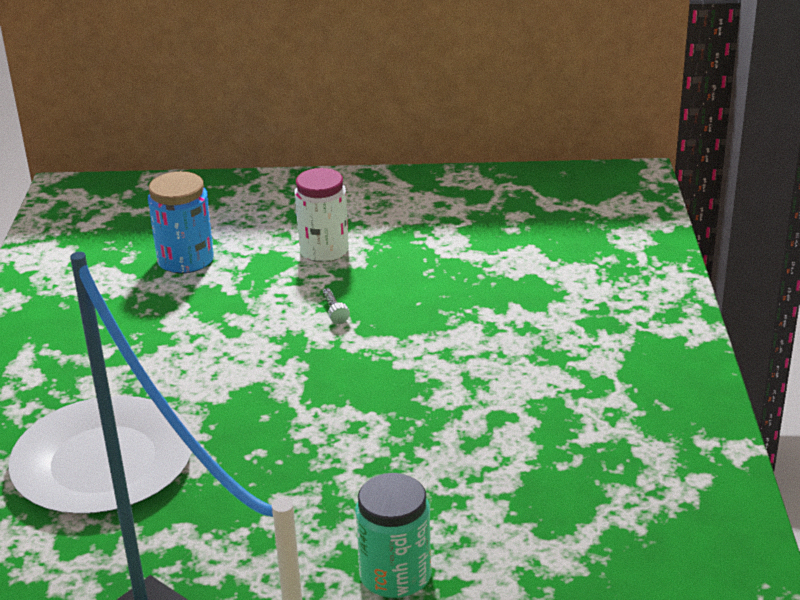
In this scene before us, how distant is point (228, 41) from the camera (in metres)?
2.214

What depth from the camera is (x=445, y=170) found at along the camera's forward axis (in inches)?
90.90

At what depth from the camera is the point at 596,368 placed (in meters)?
1.836

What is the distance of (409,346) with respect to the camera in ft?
6.204

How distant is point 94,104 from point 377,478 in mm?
1051

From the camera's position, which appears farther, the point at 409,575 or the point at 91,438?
the point at 91,438

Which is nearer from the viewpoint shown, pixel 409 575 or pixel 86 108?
pixel 409 575

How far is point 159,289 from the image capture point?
203.0 cm

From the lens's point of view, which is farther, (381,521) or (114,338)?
(381,521)

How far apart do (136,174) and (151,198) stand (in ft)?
1.087

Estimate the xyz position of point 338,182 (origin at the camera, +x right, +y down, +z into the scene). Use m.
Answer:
(-0.089, -0.170, 2.024)

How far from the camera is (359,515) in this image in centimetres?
146.5

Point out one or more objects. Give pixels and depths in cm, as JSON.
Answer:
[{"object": "jar", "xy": [180, 222], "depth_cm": 201.1}]

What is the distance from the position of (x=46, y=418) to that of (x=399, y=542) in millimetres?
549

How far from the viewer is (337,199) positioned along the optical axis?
2025 mm

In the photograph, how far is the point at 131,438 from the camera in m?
1.737

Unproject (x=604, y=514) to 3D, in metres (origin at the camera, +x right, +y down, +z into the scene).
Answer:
(0.234, 0.246, 1.601)

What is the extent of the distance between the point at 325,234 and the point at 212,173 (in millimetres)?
364
